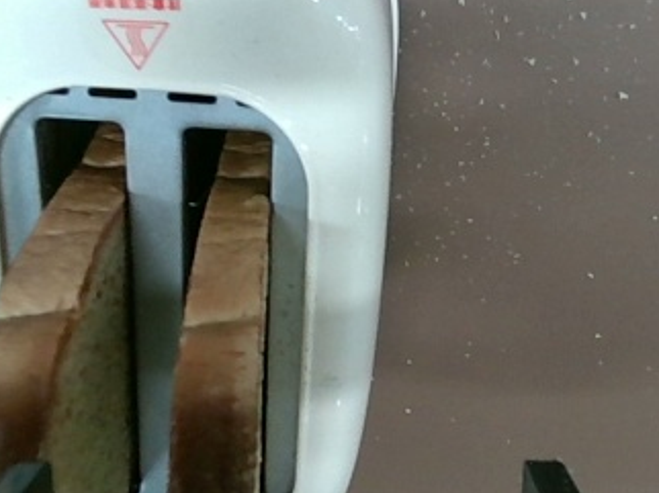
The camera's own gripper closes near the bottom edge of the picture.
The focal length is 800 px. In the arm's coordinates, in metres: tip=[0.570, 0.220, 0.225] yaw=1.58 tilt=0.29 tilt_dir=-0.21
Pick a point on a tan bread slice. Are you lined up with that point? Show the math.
Tan bread slice: at (222, 344)
Going straight down, the gripper lands at: (318, 305)
Error right in the image ≈ -0.016 m
Error up in the image ≈ 0.022 m (measured in the arm's xy plane; from this camera angle, the point appears below the landing spot)
Image right, in the arm's axes = (cos(yaw), sin(yaw)) = (cos(1.58), sin(1.58)) = (-0.009, 1.000)
Image up, in the arm's axes = (-sin(yaw), cos(yaw)) = (-1.000, -0.009)
Move = error right · image right + error up · image up = -0.016 · (-0.009, 1.000) + 0.022 · (-1.000, -0.009) = (-0.022, -0.016) m
Goal = tip + move = (0.570, 0.220) + (-0.022, -0.016) = (0.548, 0.204) m
Distance to move = √((-0.022)² + (-0.016)²) = 0.027 m
Lined up (within 0.02 m)? 0.027 ≥ 0.02, so no
